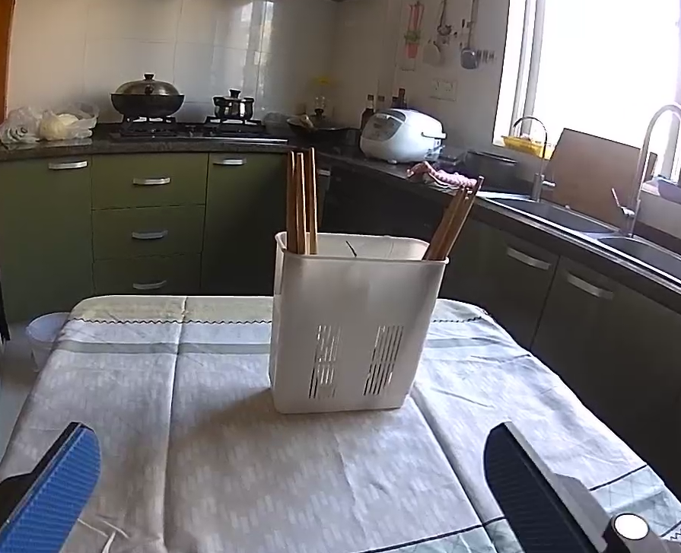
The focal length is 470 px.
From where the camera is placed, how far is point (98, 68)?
5.987 ft

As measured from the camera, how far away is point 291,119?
91.01 inches

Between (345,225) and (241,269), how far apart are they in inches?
23.07

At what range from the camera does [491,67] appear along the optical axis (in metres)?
1.73

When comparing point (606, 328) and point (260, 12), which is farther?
point (260, 12)

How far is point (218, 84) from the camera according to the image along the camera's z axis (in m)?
2.18

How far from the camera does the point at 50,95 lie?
68.57 inches

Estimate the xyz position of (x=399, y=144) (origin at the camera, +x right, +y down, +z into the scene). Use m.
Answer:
(0.228, -0.495, 1.703)

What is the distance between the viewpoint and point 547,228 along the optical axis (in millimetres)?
1043

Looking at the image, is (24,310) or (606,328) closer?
(606,328)

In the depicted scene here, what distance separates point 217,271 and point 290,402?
165.9 centimetres

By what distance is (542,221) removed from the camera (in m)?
1.10

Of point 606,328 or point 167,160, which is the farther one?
point 167,160

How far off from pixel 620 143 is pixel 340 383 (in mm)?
1426

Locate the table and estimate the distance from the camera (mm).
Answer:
(219, 486), 320 mm

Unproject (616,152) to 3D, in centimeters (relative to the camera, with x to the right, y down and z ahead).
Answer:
(93.0, -41.8, 133.3)

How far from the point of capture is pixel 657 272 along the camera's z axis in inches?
33.47

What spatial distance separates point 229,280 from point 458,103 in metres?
1.28
